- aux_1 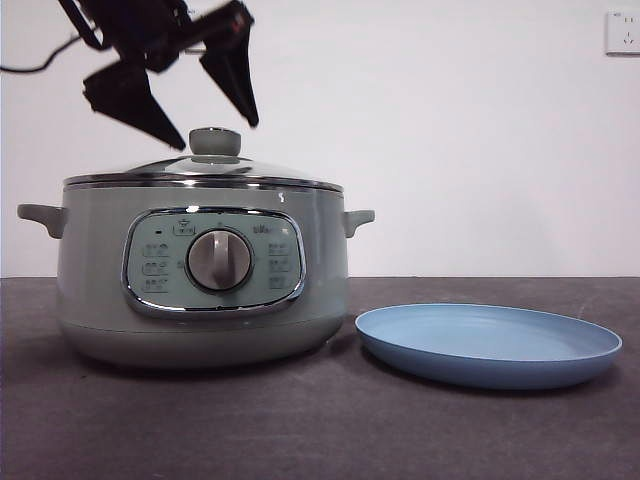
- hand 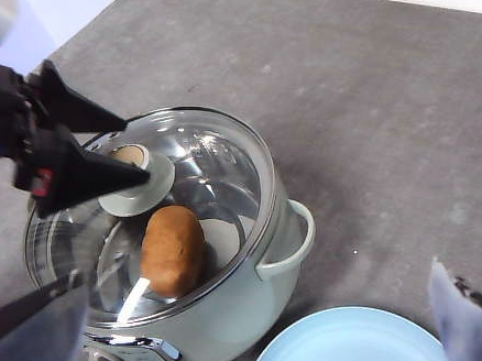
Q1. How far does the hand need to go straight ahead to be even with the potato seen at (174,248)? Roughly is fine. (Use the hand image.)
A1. ~30 cm

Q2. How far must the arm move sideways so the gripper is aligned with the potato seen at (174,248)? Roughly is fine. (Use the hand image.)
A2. 8 cm left

